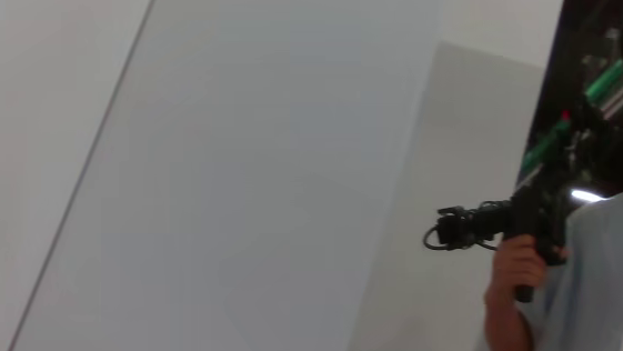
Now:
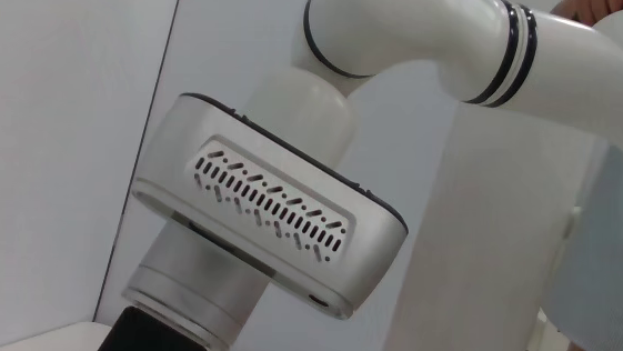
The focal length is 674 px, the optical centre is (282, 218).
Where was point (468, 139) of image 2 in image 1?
[356, 335]
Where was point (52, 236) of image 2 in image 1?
out of view
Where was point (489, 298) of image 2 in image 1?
out of view
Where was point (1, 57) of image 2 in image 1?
out of view
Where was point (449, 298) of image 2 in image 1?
out of view
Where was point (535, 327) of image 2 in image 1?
out of view
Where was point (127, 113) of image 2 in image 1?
out of view
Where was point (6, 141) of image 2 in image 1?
out of view
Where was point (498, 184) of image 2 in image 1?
out of view
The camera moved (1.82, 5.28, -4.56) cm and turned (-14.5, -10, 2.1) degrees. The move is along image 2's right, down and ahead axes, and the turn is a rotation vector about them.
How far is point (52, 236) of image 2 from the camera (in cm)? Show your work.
Same point in image 1: out of view, so can't triangulate
Estimated depth ≈ 76.2 cm
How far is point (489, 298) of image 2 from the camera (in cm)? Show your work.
Same point in image 1: out of view, so can't triangulate
Estimated depth ≈ 172.6 cm
